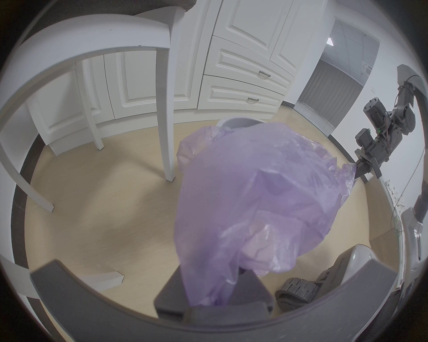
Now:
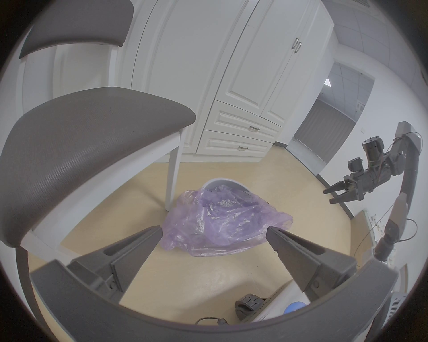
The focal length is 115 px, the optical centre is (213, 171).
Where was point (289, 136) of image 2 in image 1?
[295, 97]
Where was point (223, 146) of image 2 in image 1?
[230, 97]
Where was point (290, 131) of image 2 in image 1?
[297, 91]
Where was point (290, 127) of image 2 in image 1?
[297, 84]
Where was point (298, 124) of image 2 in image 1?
[305, 81]
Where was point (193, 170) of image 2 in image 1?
[196, 129]
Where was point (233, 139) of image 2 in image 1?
[241, 88]
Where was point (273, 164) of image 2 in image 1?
[285, 122]
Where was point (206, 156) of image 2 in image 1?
[210, 112]
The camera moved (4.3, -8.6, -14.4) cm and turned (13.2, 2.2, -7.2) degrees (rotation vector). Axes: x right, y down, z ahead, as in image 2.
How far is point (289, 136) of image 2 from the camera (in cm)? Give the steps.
Match in image 1: (295, 97)
Lens distortion: too large to triangulate
Depth by eye: about 217.7 cm
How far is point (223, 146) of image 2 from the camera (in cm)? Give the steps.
Match in image 1: (230, 97)
Lens distortion: too large to triangulate
Depth by eye: about 81.8 cm
